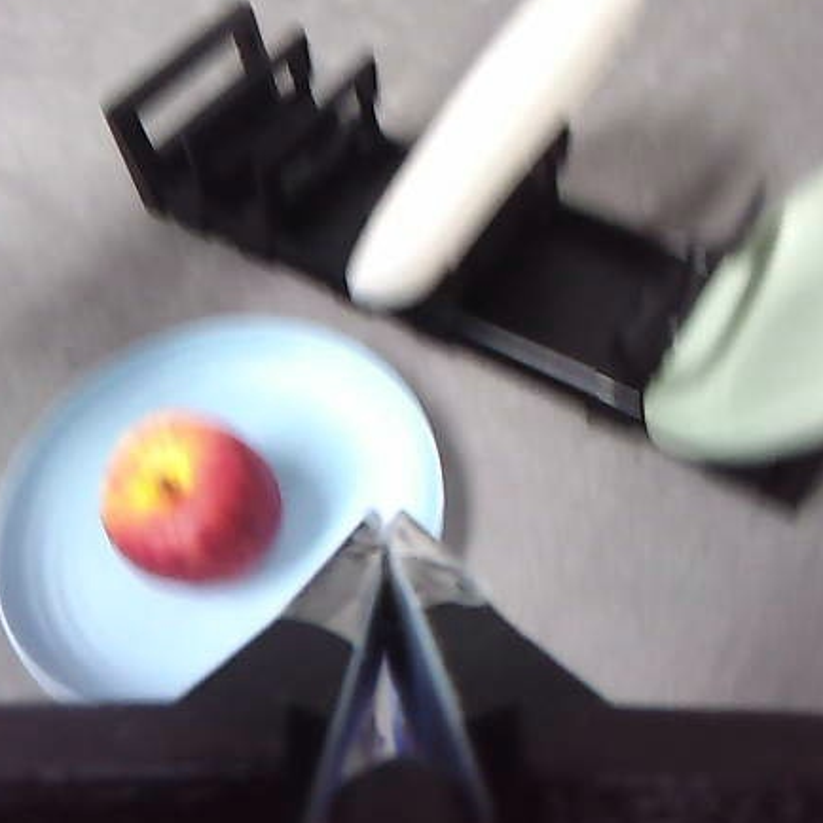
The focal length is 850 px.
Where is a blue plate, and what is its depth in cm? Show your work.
Pixel: (99, 628)
Edges: (2, 617), (393, 374)
Span in the image = √((393 - 2)² + (617 - 374)²) = 460 px
Real span ≈ 20.2 cm
Distance = focal length · real span / span in the image = 850 · 20.2 / 460 = 37.3 cm
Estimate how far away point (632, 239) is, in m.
0.464
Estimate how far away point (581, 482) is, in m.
0.400
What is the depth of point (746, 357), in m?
0.394
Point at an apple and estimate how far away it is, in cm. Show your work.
Pixel: (192, 505)
Edges: (108, 466), (274, 537)
Span in the image = √((274 - 108)² + (537 - 466)²) = 181 px
Real span ≈ 7.3 cm
Distance = focal length · real span / span in the image = 850 · 7.3 / 181 = 34.3 cm
